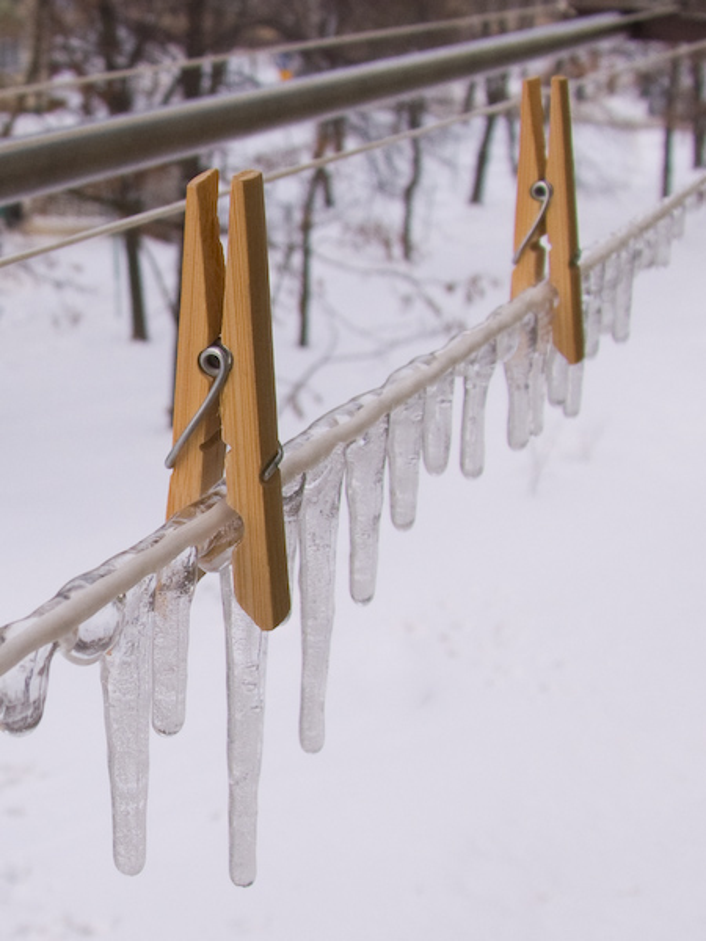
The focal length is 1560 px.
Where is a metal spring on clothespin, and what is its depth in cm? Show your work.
Pixel: (218, 374)
Edges: (170, 469), (225, 347)
Apparent size = √((225 − 170)² + (469 − 347)²) = 134 px
Actual size ≈ 2.4 cm
Depth = focal length × actual size ÷ apparent size = 1560 × 2.4 ÷ 134 = 27.9 cm
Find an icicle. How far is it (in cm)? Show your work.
Pixel: (243, 730)
Edges: (228, 566), (247, 883)
Apparent size = √((247 − 228)² + (883 − 566)²) = 318 px
Actual size ≈ 6.1 cm
Depth = focal length × actual size ÷ apparent size = 1560 × 6.1 ÷ 318 = 29.9 cm
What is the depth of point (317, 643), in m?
0.32
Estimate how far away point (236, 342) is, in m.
0.27
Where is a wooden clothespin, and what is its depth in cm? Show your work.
Pixel: (234, 386)
Edges: (212, 170), (262, 628)
Apparent size = √((262 − 212)² + (628 − 170)²) = 461 px
Actual size ≈ 8.2 cm
Depth = focal length × actual size ÷ apparent size = 1560 × 8.2 ÷ 461 = 27.7 cm
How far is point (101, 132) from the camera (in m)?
0.35
